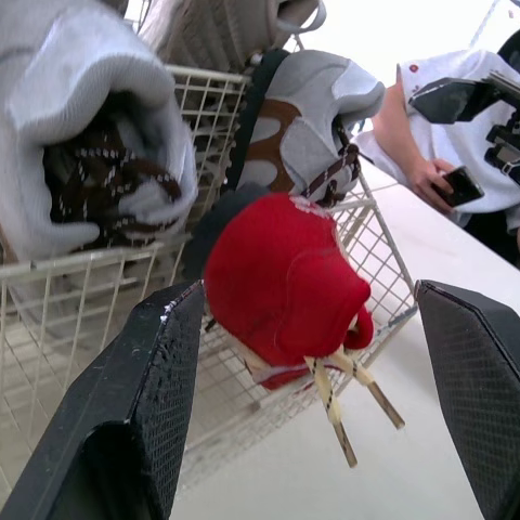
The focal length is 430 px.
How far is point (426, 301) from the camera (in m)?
0.101
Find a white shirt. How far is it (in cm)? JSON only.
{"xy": [459, 143], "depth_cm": 101.4}
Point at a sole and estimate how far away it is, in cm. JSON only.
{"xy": [262, 76], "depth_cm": 22.8}
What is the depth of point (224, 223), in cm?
18.1
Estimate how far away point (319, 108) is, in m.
0.214
